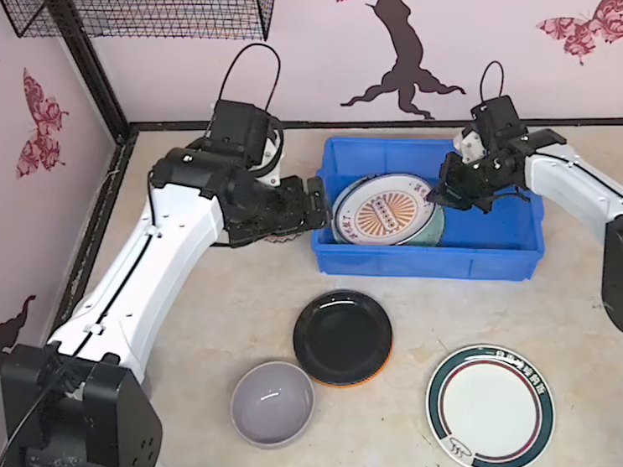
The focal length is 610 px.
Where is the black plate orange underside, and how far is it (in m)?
(342, 337), 0.929 m
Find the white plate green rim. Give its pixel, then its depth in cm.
(490, 408), 86.9 cm
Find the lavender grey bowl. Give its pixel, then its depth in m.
(273, 402), 0.869 m
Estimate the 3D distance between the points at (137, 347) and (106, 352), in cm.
2.8
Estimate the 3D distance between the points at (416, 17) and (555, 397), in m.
0.68
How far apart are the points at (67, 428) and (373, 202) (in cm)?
66.2
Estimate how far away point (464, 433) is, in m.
0.84
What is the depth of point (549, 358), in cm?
92.3
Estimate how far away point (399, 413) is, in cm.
87.6
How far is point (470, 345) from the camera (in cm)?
92.6
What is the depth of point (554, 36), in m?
1.14
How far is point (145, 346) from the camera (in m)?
0.48
